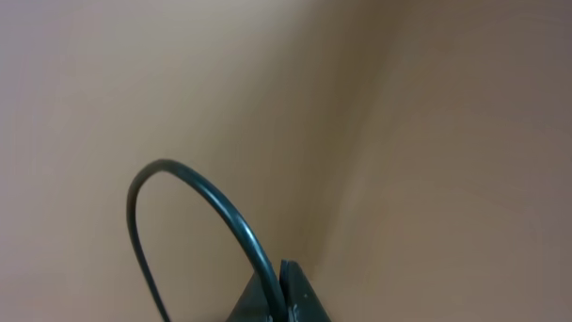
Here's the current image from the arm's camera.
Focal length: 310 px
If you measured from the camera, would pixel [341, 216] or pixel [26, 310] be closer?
pixel [26, 310]

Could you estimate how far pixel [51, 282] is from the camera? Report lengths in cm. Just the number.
37.3

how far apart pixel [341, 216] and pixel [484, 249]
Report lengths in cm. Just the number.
24.1

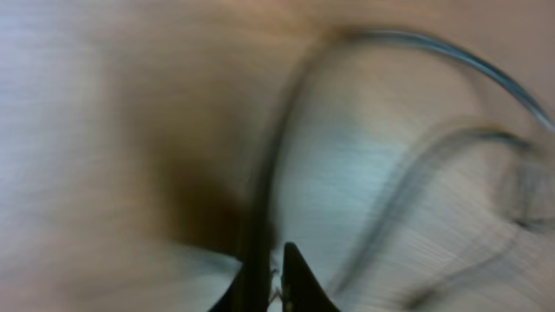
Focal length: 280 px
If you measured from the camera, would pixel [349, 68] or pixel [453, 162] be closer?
pixel [349, 68]

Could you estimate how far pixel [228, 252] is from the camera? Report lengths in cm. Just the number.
9.5

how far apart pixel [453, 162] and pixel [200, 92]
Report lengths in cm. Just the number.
10.7

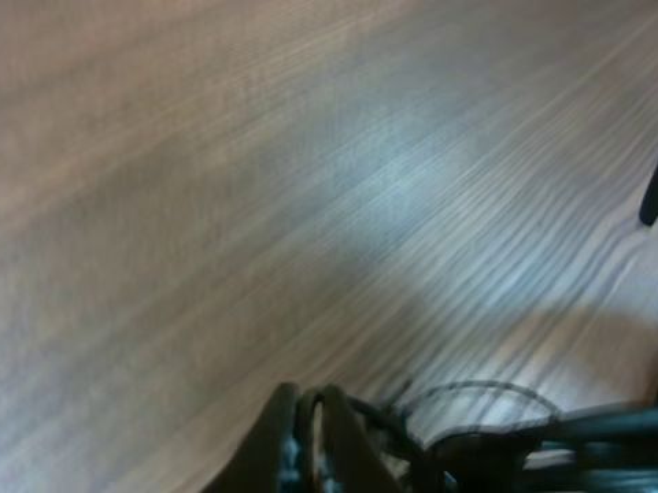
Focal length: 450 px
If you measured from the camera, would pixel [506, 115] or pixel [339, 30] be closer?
pixel [339, 30]

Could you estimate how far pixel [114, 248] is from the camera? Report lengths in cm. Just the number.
21.2

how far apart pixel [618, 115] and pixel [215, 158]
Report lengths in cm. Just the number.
36.7

